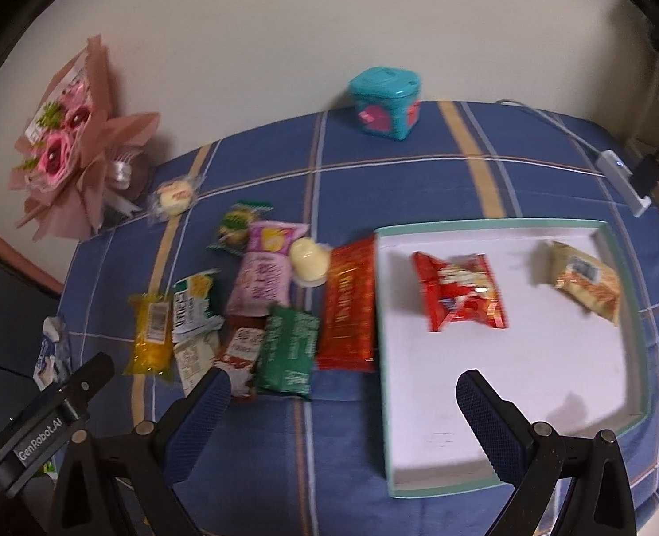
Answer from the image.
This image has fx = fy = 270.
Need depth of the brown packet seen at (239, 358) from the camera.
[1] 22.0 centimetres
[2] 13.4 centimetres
[1]
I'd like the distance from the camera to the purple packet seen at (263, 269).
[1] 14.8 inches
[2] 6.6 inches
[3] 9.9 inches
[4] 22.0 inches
[3]
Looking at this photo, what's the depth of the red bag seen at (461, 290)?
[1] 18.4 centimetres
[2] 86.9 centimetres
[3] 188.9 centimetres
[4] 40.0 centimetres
[1]
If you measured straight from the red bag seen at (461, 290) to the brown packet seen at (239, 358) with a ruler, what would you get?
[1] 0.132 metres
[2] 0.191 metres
[2]
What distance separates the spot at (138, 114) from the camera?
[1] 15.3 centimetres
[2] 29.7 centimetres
[2]
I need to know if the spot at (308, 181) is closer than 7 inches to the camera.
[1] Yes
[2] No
[2]
